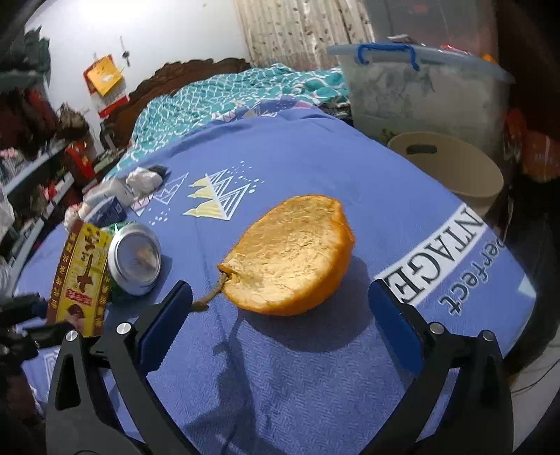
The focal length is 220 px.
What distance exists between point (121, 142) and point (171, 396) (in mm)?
2411

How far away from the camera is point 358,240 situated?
0.166 metres

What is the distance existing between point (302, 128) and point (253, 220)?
25.7 centimetres

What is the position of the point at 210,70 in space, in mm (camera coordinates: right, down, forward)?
(-727, -1641, 1758)

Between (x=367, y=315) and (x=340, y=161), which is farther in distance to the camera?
(x=340, y=161)

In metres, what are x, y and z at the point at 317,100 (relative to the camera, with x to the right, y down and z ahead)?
(0.111, -0.366, 0.549)

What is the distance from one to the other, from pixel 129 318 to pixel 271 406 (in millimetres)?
150

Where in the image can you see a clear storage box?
(420, 88)

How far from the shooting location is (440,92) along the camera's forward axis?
26.1cm

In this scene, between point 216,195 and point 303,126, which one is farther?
point 303,126

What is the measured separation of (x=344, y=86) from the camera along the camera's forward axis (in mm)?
642

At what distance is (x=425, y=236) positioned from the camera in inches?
5.89

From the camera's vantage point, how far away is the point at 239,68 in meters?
1.888

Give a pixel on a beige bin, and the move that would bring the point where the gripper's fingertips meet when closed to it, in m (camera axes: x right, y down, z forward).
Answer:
(452, 168), offset (0.343, -0.151, 0.187)

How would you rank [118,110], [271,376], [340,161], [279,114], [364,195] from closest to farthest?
[271,376], [364,195], [340,161], [279,114], [118,110]

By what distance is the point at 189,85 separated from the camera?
1675mm

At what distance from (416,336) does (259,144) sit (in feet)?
1.249

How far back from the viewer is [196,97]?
5.197 feet

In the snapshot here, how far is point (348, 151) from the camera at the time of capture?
0.278 metres
